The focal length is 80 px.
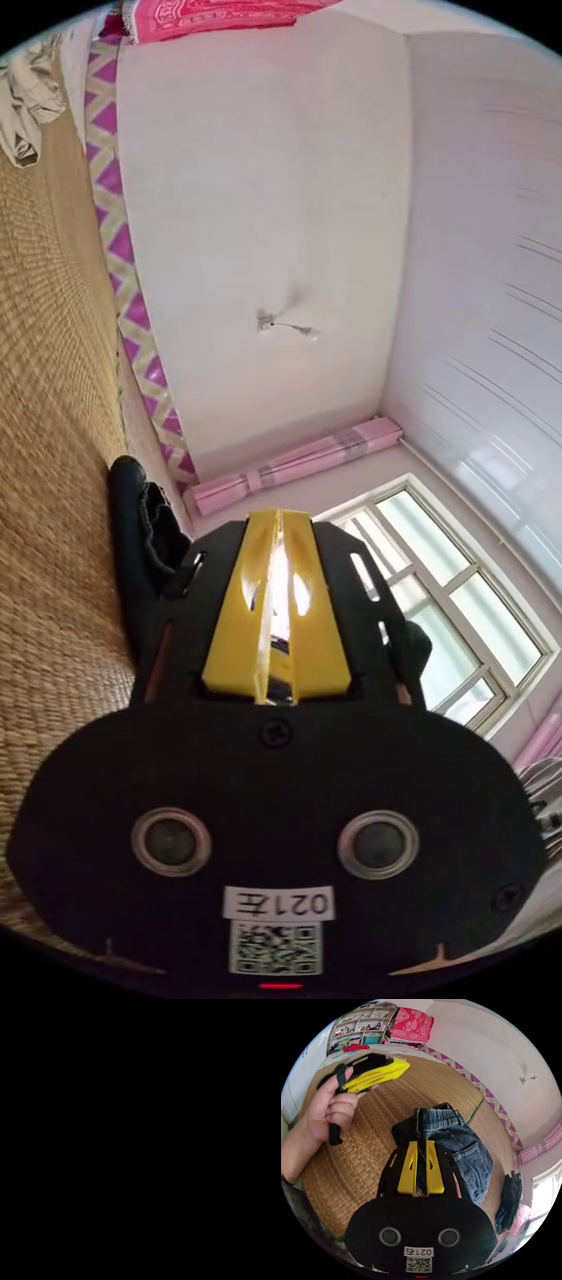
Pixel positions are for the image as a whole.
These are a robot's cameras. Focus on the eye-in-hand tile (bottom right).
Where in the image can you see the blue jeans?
[456, 1148]

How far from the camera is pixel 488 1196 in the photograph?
17.31 inches

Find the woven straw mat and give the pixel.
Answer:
(369, 1157)
